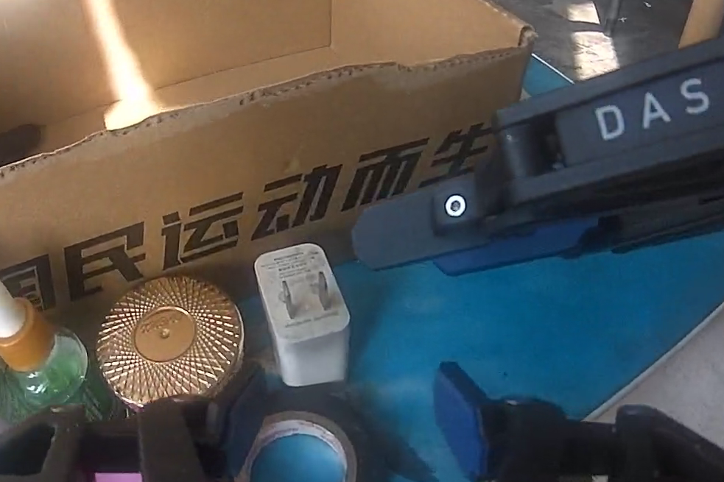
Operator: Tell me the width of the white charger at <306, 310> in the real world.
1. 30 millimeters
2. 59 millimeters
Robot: 1
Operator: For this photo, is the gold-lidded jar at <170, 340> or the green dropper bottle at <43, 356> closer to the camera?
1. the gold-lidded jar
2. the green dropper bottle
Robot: 2
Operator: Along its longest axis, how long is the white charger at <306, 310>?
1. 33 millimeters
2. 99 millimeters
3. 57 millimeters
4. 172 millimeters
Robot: 3
